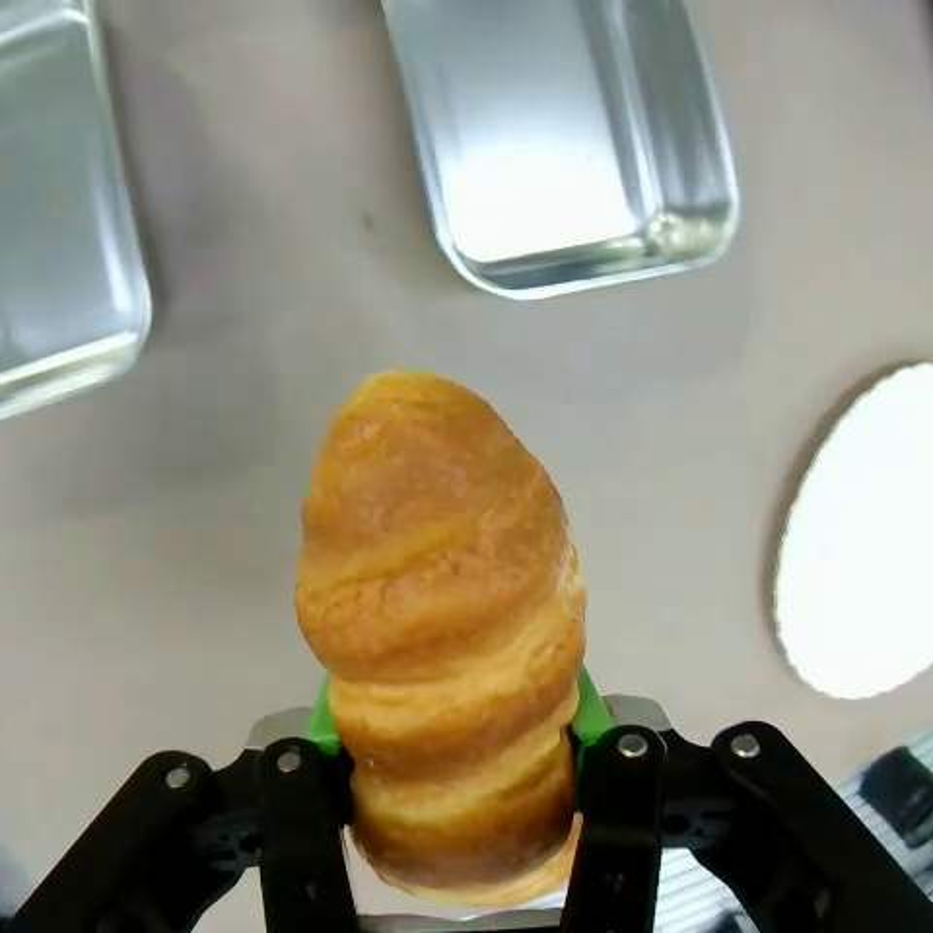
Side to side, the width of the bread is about 4.4 centimetres.
